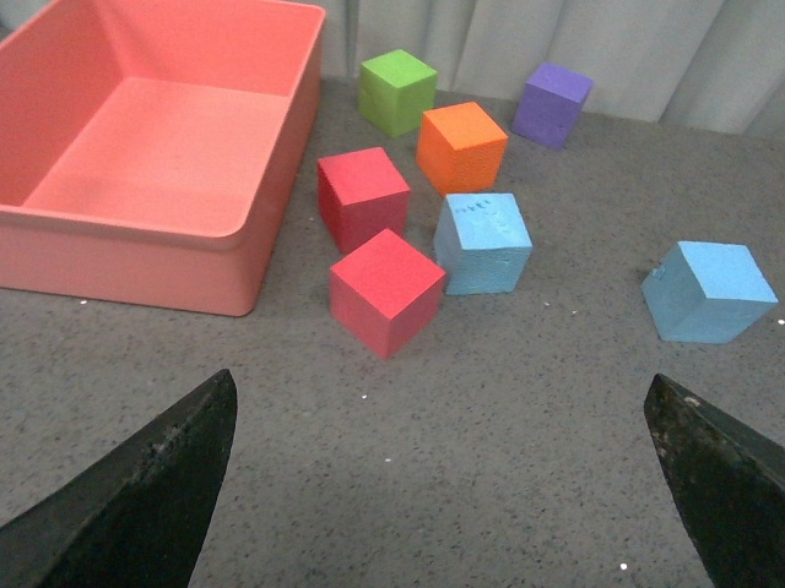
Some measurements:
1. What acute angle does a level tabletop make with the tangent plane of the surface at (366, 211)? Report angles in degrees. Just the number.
89
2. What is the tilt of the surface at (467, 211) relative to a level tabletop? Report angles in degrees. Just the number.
2
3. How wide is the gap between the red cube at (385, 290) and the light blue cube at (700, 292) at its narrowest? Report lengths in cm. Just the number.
19.0
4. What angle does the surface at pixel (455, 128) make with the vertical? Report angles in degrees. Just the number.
88
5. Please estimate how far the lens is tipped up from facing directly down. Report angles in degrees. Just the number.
39
